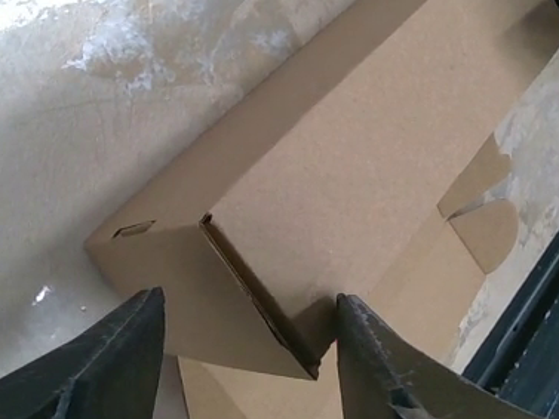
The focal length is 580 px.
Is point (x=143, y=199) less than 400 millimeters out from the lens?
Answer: Yes.
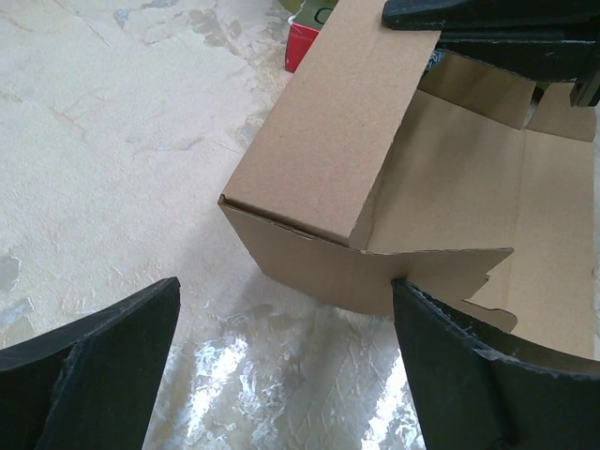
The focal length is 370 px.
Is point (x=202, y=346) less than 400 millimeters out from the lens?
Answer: Yes.
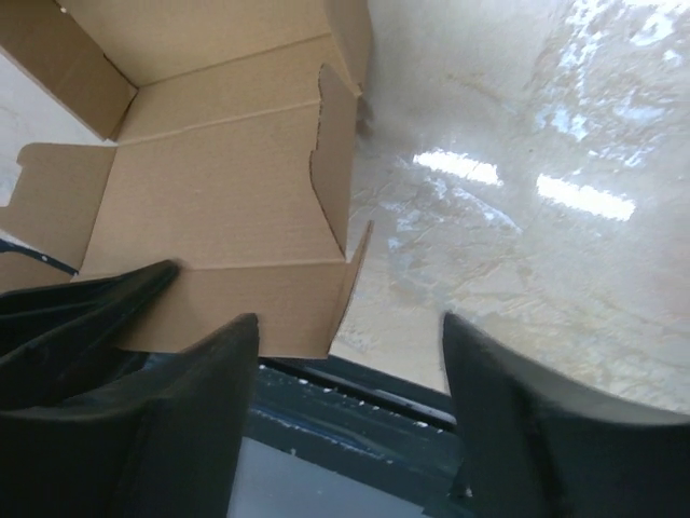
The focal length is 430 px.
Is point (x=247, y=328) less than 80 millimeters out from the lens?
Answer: No.
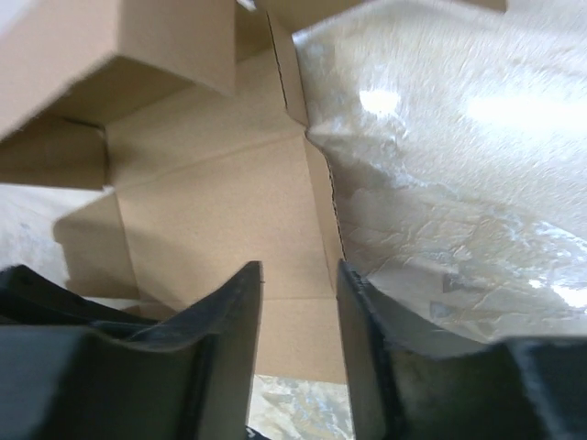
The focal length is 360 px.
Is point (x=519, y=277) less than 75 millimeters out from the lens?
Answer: No.
